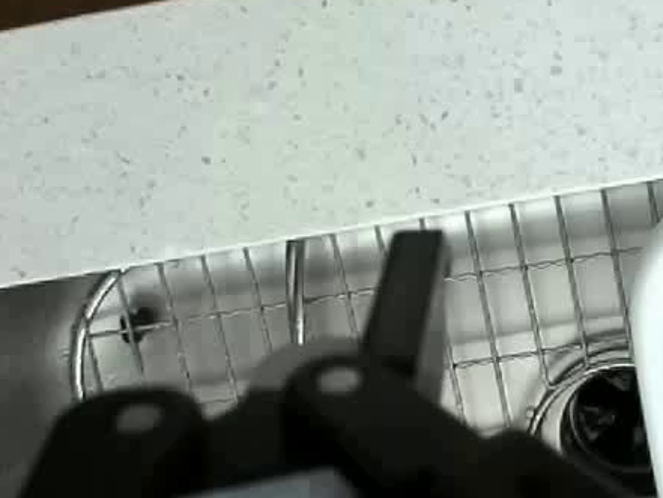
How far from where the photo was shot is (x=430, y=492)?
95mm

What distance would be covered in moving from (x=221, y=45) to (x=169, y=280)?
29.8cm

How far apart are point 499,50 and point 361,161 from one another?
68 mm

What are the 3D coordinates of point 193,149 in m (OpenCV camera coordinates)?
(-0.052, -0.039, 0.442)

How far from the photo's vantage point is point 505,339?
690 mm

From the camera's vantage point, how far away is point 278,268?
27.01 inches

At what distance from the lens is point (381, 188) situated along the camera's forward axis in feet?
1.396

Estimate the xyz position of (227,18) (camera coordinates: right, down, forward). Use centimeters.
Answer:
(-3.8, -8.8, 42.7)

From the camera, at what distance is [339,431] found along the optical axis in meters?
0.112

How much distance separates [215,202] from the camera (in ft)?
1.459

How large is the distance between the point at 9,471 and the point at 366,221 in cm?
34.0

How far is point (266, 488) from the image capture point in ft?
0.379

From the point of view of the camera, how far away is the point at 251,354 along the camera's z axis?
0.702 m

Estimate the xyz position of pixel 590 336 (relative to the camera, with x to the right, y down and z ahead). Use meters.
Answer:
(0.161, 0.055, 0.677)

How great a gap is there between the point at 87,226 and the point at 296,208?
85mm

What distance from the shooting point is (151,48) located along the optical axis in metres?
0.437

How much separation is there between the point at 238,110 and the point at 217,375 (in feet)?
1.013

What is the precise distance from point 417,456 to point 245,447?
2.2 centimetres
